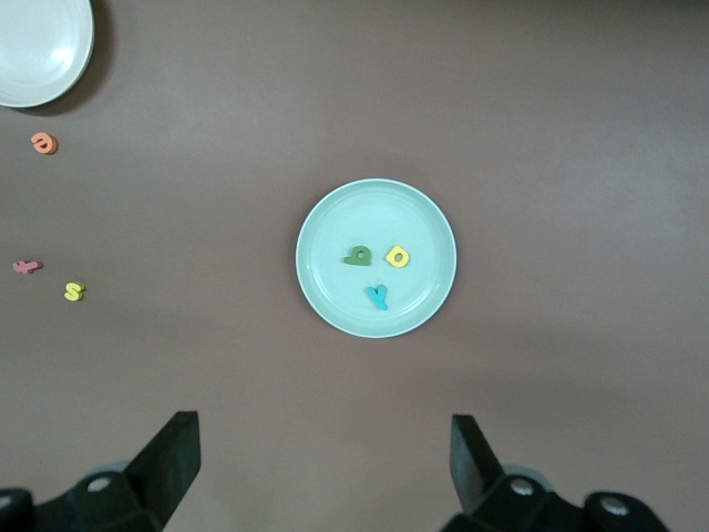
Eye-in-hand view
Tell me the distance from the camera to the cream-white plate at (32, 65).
526 millimetres

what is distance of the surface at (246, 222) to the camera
554 millimetres

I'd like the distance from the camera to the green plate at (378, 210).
539 millimetres

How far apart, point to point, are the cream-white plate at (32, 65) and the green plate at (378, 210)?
463 millimetres

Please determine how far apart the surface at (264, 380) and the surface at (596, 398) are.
450 millimetres

